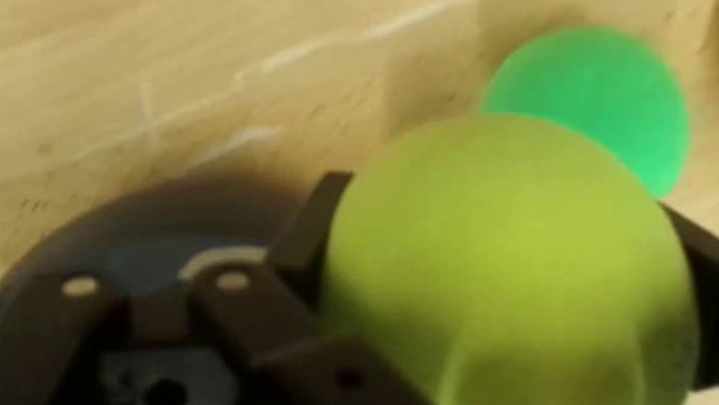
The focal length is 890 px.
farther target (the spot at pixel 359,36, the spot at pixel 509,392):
The spot at pixel 359,36.
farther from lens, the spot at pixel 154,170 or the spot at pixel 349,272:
The spot at pixel 154,170.
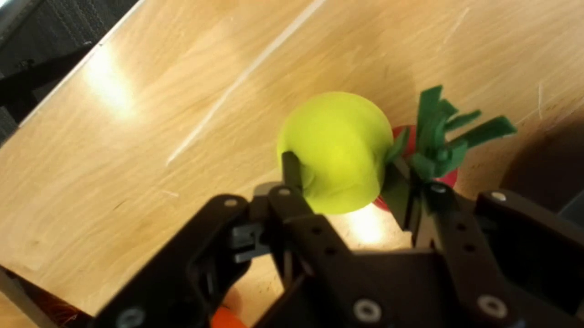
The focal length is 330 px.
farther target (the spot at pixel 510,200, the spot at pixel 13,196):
The spot at pixel 13,196.
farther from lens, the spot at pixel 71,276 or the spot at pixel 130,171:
The spot at pixel 71,276.
